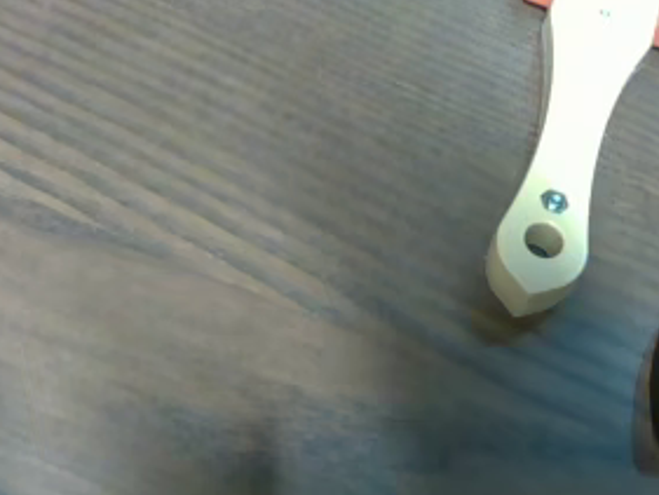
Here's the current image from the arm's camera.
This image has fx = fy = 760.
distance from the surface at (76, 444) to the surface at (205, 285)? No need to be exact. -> 2 in.
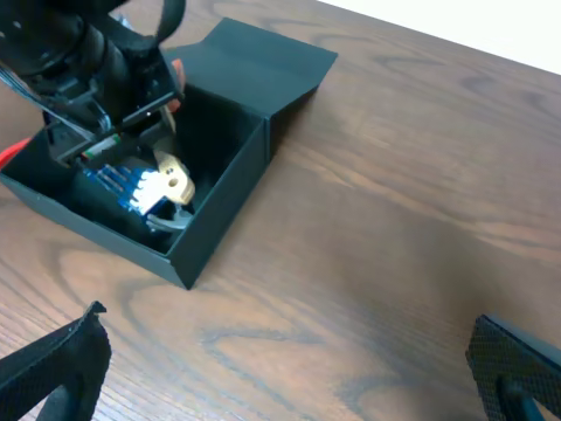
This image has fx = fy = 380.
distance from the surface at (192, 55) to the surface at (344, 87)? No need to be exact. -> 9 in.
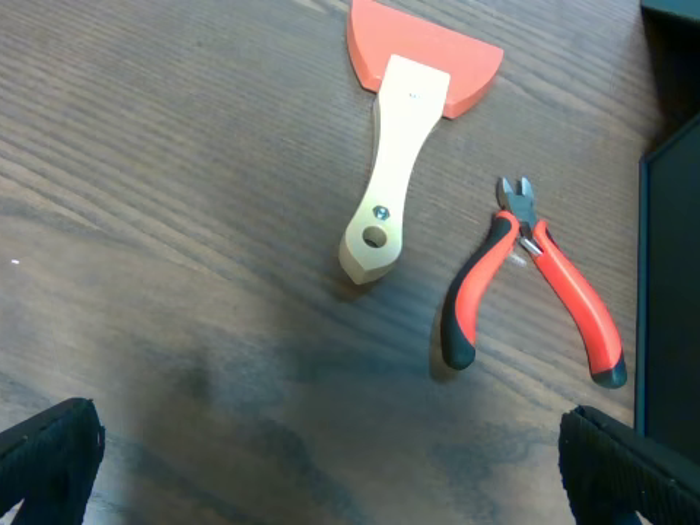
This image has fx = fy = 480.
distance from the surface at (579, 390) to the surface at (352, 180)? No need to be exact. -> 5 in.
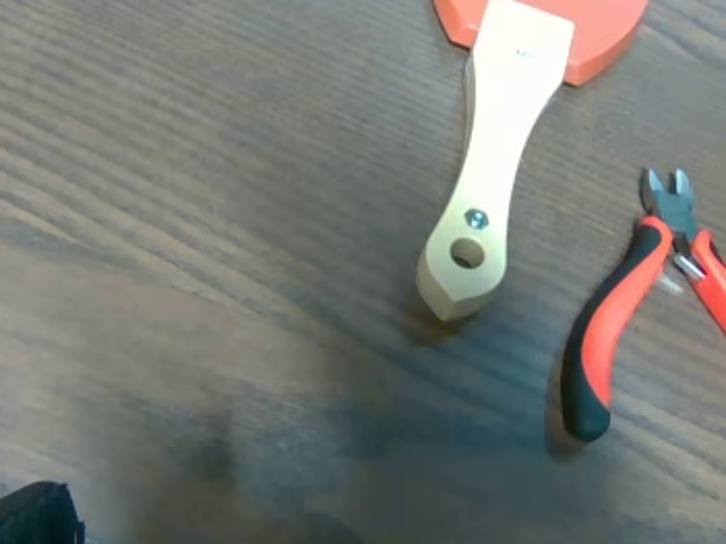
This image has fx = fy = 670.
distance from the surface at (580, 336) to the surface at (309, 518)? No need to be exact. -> 4 in.
